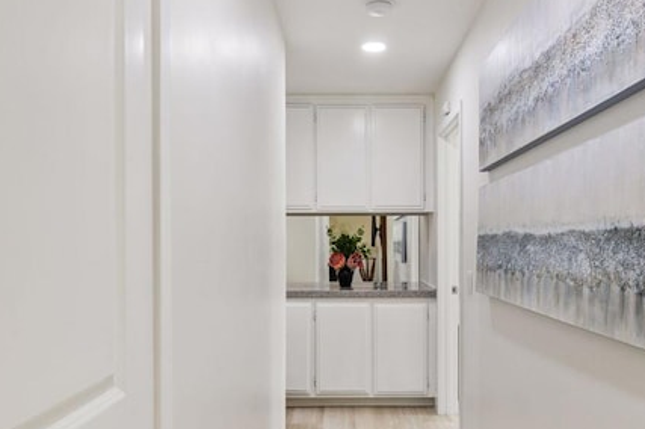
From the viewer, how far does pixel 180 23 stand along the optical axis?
1.35 metres

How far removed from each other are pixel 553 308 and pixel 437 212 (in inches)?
106

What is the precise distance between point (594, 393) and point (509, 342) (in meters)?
0.81

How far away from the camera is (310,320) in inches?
178

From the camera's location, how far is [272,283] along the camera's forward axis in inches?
115

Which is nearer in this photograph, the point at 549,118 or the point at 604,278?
the point at 604,278

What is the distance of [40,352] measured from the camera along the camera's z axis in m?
0.69

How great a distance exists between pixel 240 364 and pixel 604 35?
1.45 m

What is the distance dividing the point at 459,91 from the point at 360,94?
1.30 meters

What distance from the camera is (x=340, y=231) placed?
5.06m

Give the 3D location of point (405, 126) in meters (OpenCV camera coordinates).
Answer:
(0.65, -0.68, 4.81)

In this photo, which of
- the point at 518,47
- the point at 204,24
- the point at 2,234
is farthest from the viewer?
the point at 518,47

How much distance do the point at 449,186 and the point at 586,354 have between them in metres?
2.80

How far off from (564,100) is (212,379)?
1258mm

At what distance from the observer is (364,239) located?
5091mm

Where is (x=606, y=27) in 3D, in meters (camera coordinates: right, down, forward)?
(0.70, -0.46, 1.52)

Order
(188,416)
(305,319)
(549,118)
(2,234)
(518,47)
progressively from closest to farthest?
(2,234) → (188,416) → (549,118) → (518,47) → (305,319)

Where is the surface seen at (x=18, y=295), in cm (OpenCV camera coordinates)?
(-31, 8, 65)

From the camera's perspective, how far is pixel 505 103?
2.40m

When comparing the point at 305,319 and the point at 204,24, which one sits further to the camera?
the point at 305,319

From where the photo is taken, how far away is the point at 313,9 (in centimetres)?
316

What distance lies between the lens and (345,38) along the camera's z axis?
358 centimetres

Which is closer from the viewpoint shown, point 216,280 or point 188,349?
point 188,349
